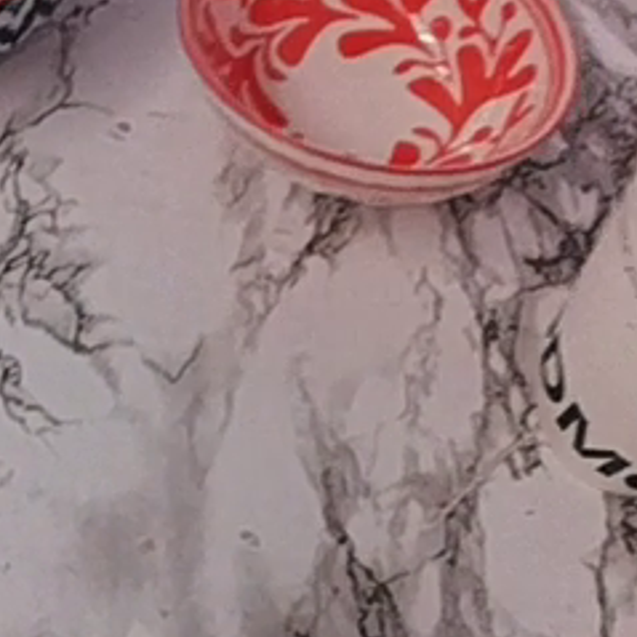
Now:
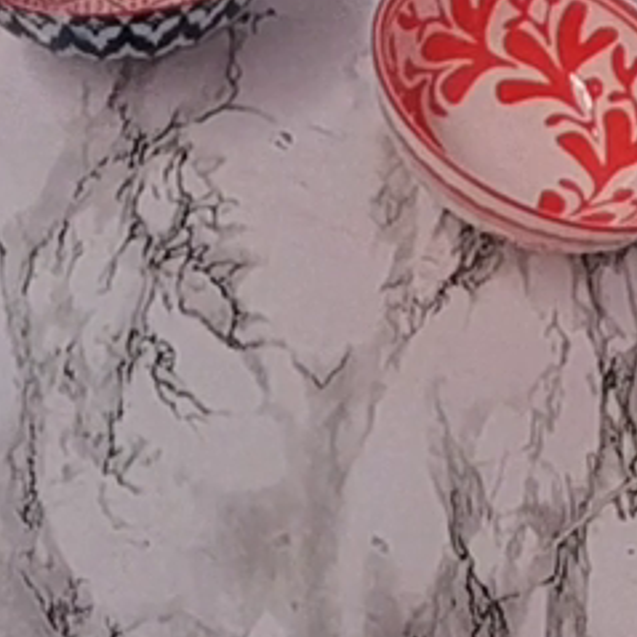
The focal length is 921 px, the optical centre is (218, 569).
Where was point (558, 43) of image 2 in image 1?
out of view
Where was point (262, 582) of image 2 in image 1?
[129, 592]
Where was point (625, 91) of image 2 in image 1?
[474, 25]
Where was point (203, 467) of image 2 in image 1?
[58, 481]
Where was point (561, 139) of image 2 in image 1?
[412, 86]
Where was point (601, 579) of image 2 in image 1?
[498, 546]
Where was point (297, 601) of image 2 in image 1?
[167, 608]
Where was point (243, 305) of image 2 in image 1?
[88, 307]
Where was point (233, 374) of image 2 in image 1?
[82, 380]
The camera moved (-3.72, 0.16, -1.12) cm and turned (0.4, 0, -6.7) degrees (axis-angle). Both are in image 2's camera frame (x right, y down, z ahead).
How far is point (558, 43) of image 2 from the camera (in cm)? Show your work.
In image 1: out of view, so can't triangulate
Estimated depth ≈ 26.9 cm
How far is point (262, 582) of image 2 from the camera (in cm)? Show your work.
In image 1: (129, 592)
Lens distortion: small
Without the rotation = (129, 592) rotated by (-0.4, 0, 6.7) degrees = (127, 588)
Shift in x = 127 − 262 = -135 px
Pixels from centre = 127 − 218 = -91 px
Depth = (focal length × move right − pixels from centre × move ahead) ÷ shift = (921 × (-3.72) − (-91) × (-1.12)) ÷ (-135) = (-3426.12 − 101.92) ÷ (-135) = -3528.04 ÷ (-135) = 26.1 cm
